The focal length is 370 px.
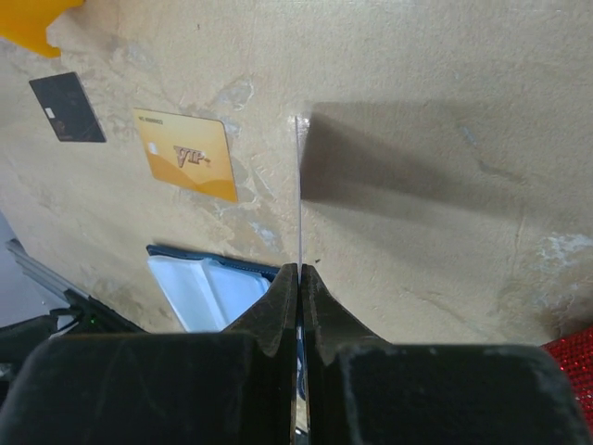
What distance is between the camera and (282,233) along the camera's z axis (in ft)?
0.744

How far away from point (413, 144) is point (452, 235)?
0.149 feet

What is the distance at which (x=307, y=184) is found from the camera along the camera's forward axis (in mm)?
195

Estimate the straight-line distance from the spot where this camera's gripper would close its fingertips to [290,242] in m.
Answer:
0.078

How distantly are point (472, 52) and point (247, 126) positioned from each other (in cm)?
11.5

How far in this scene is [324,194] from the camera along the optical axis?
0.192 metres

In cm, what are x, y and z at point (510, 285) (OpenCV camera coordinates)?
(9.1, 2.5, 16.0)

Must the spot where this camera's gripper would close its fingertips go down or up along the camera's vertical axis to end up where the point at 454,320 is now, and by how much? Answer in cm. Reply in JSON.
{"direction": "down", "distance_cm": 3.0}

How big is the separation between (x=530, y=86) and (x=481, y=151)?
0.027 m

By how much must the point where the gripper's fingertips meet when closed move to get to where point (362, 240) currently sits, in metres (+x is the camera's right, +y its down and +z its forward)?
(0.033, -0.011, 0.045)

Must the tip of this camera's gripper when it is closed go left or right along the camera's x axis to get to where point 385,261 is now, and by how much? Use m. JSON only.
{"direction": "right", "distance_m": 0.045}

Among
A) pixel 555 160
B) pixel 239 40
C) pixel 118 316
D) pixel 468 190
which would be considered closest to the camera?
pixel 555 160

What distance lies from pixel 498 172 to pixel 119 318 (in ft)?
1.717

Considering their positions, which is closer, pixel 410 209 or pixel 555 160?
pixel 555 160

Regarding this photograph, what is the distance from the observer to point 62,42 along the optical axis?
0.252 meters

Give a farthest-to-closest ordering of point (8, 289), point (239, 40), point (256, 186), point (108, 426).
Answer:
point (8, 289) → point (256, 186) → point (239, 40) → point (108, 426)

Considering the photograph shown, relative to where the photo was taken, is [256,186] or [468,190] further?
[256,186]

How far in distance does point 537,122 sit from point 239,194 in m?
0.162

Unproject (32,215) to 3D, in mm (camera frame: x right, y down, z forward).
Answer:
(-377, -18, 501)

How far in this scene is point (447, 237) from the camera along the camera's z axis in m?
0.165

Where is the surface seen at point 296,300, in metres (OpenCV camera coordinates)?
(-0.002, 0.020, 0.102)

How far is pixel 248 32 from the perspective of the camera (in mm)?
167

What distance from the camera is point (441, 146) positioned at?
5.74 inches

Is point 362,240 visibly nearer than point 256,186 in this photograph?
Yes

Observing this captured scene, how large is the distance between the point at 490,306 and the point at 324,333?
4.94 inches

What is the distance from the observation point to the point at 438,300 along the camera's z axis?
0.186m

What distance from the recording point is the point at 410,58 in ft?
0.443
